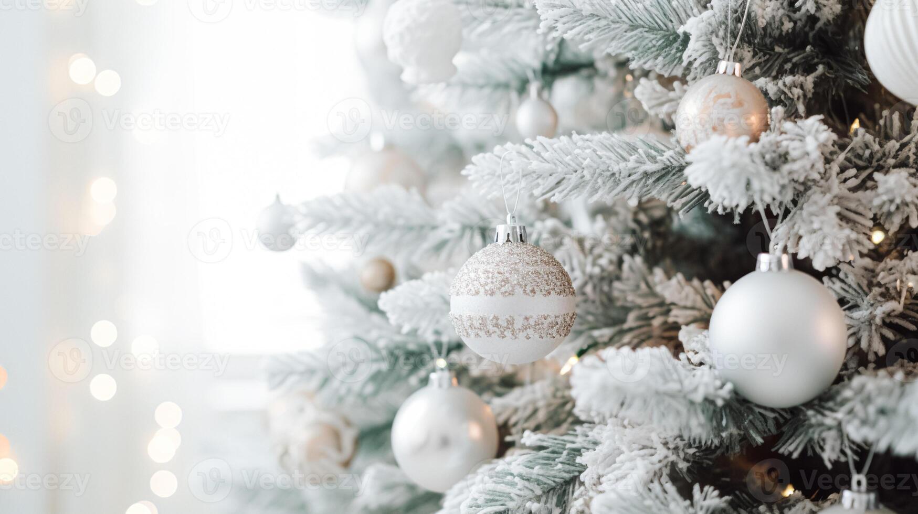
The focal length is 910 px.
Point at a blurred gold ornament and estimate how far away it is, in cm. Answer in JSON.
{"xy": [721, 108], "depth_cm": 45.2}
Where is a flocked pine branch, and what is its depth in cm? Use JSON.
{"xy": [591, 170], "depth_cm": 48.2}
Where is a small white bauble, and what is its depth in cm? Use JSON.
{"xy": [779, 334], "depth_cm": 42.5}
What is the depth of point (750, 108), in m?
0.45
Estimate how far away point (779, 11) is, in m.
0.49
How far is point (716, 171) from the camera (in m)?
0.41
